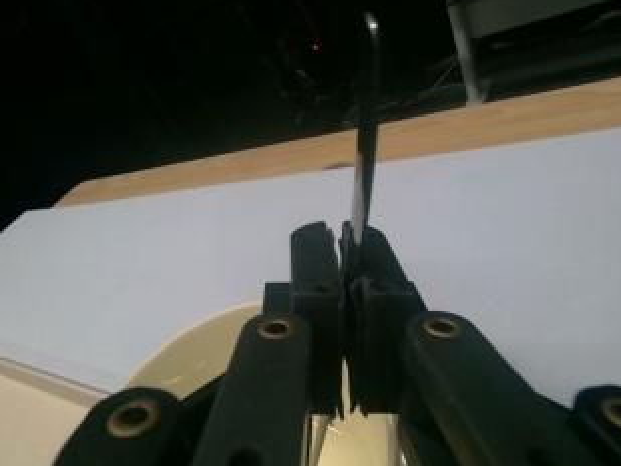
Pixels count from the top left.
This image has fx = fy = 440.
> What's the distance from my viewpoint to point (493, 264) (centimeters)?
About 23.3cm from the camera.
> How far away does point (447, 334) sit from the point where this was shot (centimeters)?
The camera is 7.0cm from point (447, 334).
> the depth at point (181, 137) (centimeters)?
Depth: 155.9cm.
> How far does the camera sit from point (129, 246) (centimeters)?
About 42.9cm.
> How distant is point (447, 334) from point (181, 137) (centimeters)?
My estimate is 160.7cm.
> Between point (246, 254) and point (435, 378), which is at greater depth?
Looks like point (246, 254).
